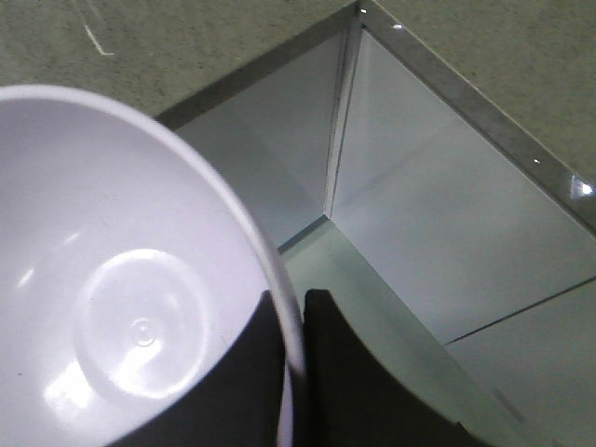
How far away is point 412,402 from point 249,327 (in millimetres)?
37

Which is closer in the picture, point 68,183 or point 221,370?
point 221,370

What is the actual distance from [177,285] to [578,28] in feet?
1.751

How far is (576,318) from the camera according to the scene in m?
0.661

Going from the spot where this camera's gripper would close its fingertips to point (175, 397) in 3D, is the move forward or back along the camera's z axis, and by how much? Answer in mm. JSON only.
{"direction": "forward", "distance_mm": 32}

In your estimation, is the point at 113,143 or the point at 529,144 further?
the point at 529,144

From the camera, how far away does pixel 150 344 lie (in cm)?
15.7

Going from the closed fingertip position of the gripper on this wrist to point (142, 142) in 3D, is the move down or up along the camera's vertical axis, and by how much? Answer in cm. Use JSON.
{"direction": "up", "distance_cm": 4.9}

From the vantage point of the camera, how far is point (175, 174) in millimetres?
139

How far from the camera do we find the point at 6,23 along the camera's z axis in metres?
0.538

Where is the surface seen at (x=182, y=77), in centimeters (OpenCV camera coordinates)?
(-12.5, -14.1, 50.0)

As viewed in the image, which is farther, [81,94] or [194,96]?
[194,96]

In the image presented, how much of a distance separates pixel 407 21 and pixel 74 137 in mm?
463

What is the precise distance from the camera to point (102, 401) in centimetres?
15.7

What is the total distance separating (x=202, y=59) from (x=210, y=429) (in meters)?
0.499

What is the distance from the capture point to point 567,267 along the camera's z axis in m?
0.592

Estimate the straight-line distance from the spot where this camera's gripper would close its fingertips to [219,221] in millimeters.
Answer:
41

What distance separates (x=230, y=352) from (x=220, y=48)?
48.4 cm

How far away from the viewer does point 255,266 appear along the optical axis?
13.6 cm

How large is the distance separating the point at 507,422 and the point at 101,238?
53.45 inches

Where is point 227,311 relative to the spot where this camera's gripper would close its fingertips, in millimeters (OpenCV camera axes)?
(-22, 3, 28)

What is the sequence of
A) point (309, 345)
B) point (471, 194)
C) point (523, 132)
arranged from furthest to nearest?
point (471, 194) > point (523, 132) > point (309, 345)

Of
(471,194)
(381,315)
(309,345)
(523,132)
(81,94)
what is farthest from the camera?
(381,315)

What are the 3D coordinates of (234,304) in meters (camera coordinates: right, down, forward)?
(-0.020, 0.031, 0.145)

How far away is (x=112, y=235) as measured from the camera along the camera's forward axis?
0.161 meters

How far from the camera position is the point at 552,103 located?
47.0 cm

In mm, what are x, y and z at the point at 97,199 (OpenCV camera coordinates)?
(-67, -3, 155)
